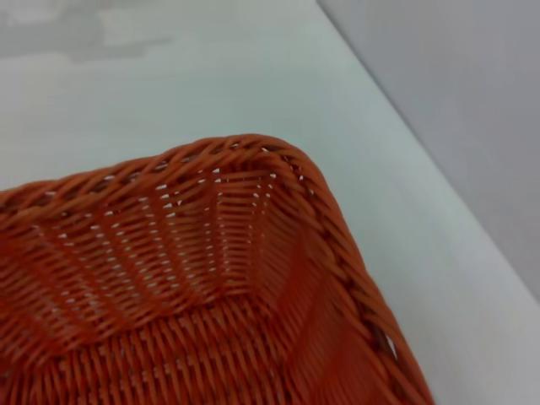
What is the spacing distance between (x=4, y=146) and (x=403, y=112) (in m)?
0.30

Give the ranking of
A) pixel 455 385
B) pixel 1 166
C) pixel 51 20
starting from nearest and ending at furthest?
pixel 455 385 → pixel 1 166 → pixel 51 20

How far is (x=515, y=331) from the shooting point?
0.967 feet

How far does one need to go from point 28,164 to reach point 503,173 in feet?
1.02

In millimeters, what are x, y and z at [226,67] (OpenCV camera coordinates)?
(-42, -116, 437)

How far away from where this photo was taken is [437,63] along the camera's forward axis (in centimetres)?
35.3

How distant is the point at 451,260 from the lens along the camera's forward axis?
1.064 ft

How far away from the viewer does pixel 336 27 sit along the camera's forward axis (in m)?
0.49

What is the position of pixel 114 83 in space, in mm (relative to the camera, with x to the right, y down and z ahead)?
(-130, -97, 415)

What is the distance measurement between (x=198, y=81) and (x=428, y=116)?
0.18 meters

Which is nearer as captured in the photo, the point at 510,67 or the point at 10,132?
the point at 510,67

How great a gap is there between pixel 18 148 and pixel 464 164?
1.015 ft

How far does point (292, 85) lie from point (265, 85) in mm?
23

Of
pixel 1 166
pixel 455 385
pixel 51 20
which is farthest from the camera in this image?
pixel 51 20

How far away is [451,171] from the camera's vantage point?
1.196 ft

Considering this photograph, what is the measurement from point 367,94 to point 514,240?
171 millimetres

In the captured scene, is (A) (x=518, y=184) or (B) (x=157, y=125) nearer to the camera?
(A) (x=518, y=184)

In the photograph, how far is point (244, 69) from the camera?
0.44m

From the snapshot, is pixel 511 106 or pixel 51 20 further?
pixel 51 20

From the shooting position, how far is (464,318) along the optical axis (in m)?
0.30

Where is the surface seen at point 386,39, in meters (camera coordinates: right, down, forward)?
(0.088, -0.132, 0.411)

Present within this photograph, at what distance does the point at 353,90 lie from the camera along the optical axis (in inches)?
16.78

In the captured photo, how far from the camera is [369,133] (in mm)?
395
